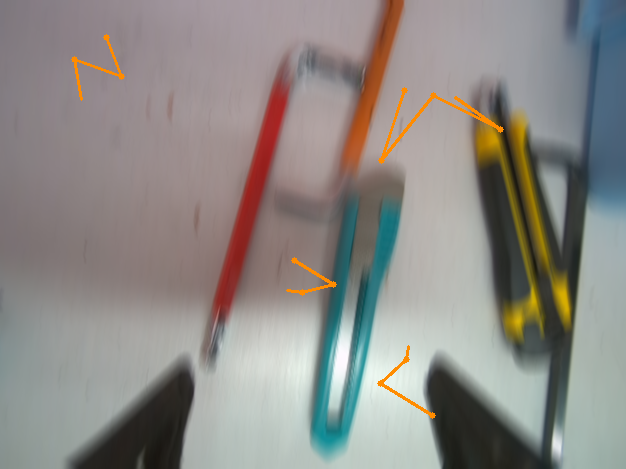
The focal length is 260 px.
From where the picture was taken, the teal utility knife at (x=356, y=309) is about 15.8 cm away.
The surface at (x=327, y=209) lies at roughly 15.5 cm from the camera.
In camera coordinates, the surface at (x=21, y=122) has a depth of 14.5 cm.
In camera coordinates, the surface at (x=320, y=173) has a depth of 16.4 cm.
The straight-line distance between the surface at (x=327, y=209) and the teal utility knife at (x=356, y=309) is 5.8 cm.
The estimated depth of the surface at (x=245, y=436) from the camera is 16.1 cm.
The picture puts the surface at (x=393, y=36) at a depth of 15.9 cm.
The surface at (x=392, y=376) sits 17.1 cm from the camera.
